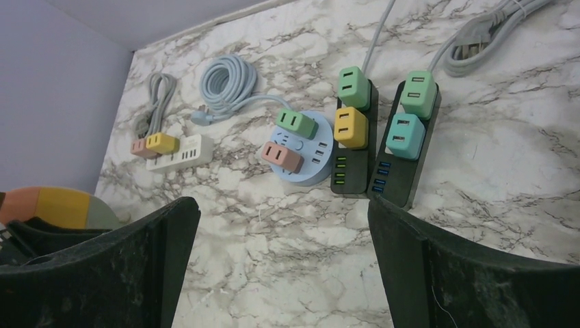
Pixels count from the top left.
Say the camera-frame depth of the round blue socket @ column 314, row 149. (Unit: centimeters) That's 41.3 centimeters.
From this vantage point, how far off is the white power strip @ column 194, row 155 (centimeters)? It's 54.2 centimeters away.
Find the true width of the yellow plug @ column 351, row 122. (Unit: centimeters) Roughly 4.1 centimeters.
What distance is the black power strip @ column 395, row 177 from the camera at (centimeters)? 34.8 centimeters.
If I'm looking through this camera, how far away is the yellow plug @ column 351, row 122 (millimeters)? Maybe 341 millimeters.
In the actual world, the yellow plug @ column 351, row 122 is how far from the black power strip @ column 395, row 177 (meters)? The distance is about 0.083 meters.
